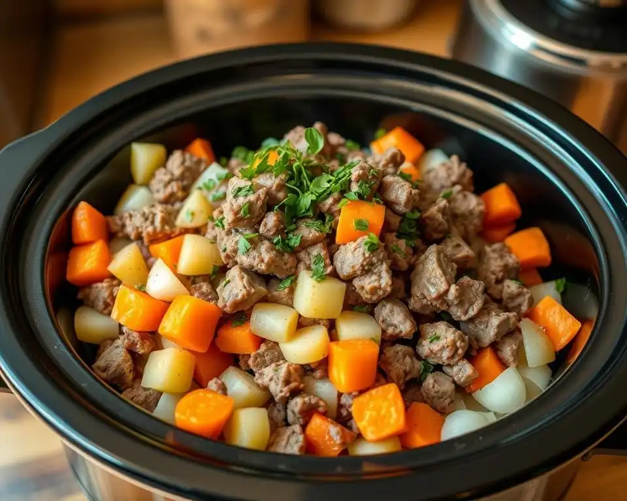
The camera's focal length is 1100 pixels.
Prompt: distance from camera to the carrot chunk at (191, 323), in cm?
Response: 52.0

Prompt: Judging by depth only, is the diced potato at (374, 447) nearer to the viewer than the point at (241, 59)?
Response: yes

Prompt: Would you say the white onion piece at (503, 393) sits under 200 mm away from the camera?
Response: no

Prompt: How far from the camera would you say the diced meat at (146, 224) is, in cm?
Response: 57.4

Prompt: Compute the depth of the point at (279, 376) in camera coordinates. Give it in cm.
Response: 51.6

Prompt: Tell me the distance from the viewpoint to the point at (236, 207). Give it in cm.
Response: 52.3

